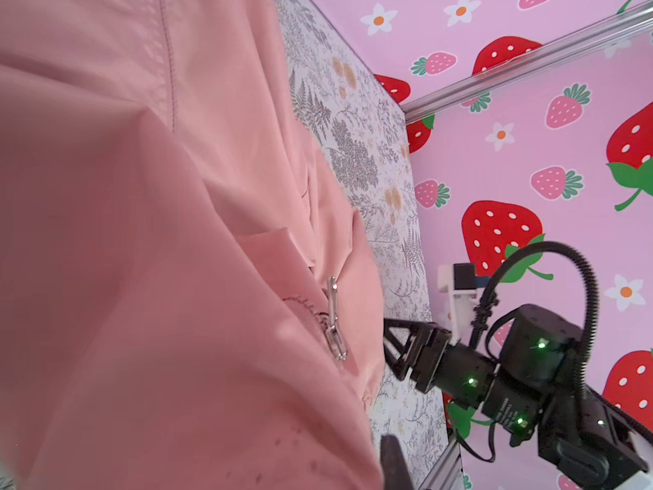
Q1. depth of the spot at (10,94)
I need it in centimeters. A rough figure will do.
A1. roughly 14 cm

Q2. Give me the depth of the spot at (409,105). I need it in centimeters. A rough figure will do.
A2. roughly 82 cm

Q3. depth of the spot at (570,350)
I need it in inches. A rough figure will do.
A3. roughly 11 in

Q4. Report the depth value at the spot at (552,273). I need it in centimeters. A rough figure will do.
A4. roughly 63 cm

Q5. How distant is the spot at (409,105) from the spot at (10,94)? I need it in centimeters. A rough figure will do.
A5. roughly 80 cm

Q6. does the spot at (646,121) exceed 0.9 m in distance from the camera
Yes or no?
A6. no

